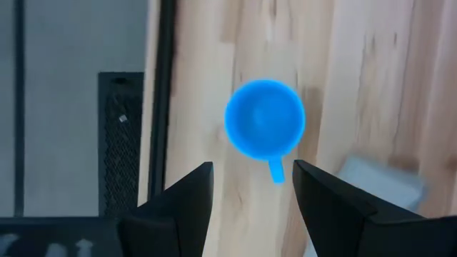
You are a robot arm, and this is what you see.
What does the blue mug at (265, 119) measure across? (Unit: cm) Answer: 8.6 cm
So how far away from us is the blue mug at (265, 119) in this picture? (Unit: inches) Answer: 13.3 in
